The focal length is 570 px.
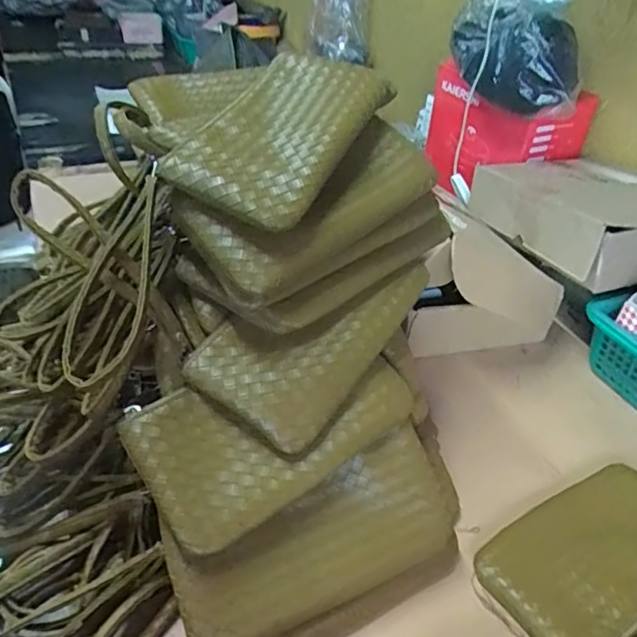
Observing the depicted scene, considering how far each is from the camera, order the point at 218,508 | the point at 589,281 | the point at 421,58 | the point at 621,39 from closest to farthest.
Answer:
the point at 218,508 → the point at 589,281 → the point at 621,39 → the point at 421,58

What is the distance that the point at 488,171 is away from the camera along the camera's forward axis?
0.804 m

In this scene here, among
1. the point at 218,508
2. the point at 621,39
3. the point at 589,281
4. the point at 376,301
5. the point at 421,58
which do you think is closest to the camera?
the point at 218,508

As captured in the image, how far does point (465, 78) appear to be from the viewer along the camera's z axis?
868 millimetres

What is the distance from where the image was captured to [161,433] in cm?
39.5

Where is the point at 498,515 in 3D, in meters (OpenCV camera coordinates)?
(0.166, 0.181, 0.524)

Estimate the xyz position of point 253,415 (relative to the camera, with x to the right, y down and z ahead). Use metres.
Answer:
(-0.047, 0.069, 0.408)

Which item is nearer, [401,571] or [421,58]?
[401,571]

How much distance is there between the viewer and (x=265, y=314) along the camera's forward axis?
42.4cm

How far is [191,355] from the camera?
1.384ft

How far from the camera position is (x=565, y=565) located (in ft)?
1.518

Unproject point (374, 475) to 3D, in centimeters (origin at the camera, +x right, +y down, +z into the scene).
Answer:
(4.4, 12.2, 44.5)

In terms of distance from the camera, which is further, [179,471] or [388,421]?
[388,421]

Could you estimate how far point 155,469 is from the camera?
38.1 centimetres

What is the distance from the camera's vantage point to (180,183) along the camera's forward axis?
39.7 centimetres

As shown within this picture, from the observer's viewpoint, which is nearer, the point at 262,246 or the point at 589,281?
the point at 262,246

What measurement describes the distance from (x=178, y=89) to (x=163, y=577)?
1.427 feet

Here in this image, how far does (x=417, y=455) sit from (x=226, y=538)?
6.37 inches

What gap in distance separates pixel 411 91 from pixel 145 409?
45.10 inches

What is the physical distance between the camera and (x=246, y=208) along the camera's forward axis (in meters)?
0.389

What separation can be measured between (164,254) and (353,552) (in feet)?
0.875

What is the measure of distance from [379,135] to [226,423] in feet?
0.886

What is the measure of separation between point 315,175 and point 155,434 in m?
0.214
